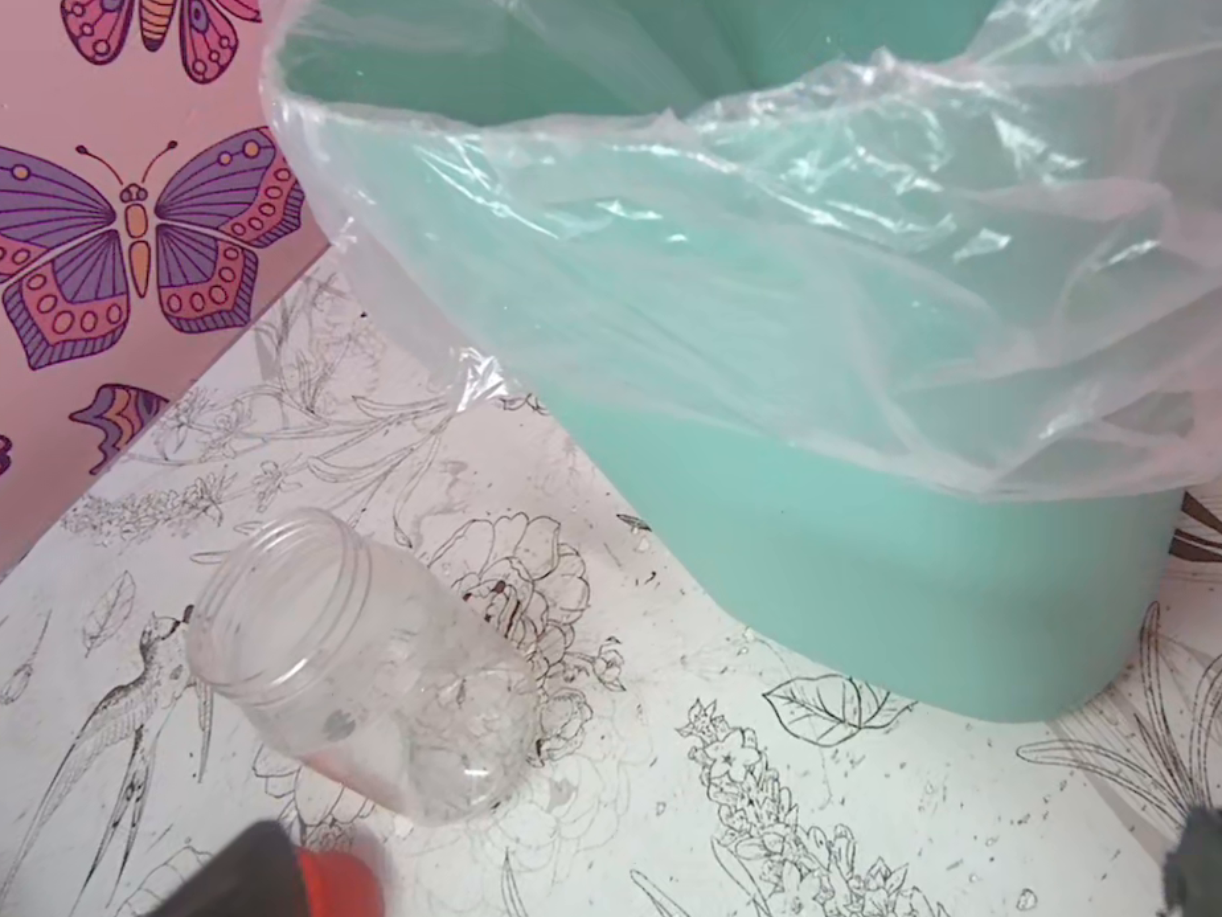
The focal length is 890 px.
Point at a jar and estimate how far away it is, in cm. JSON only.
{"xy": [374, 679], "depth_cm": 30.2}
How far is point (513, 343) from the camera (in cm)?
20.7
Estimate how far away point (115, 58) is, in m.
0.631
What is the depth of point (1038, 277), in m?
0.120
